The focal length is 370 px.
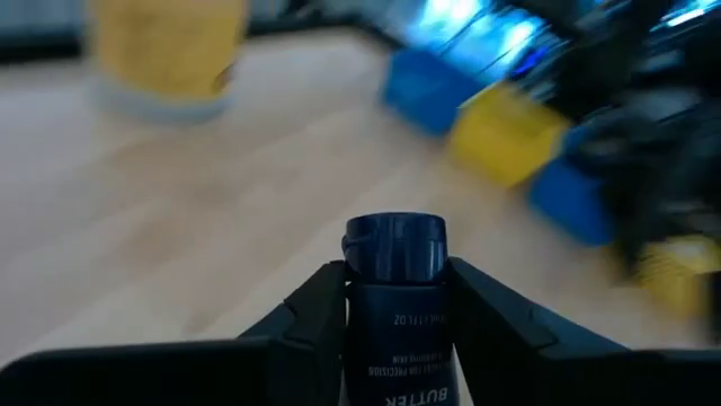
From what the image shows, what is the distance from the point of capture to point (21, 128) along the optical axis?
23.7 centimetres

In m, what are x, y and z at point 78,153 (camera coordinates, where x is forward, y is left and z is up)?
(0.239, 0.189, 0.035)

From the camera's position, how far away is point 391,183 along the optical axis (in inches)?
13.73

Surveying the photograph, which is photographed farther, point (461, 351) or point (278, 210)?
point (278, 210)

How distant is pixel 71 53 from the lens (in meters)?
0.303

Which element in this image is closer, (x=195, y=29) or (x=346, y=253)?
(x=346, y=253)

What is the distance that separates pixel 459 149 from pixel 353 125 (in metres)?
0.135

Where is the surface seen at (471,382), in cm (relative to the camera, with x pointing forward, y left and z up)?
(8.8, -2.6, -4.2)

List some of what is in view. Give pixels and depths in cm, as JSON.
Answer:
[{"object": "dark bottle", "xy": [393, 305], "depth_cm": 8.9}]

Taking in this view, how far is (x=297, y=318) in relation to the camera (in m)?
0.069

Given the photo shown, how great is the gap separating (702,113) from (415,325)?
31.2 centimetres

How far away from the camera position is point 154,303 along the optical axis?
0.192 meters

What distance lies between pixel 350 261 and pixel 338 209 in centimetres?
19.9

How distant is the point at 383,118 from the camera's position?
436mm

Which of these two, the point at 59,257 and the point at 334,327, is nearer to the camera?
the point at 334,327

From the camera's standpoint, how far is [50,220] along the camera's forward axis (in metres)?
0.201

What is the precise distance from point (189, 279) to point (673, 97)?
0.402m

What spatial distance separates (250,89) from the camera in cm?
37.3
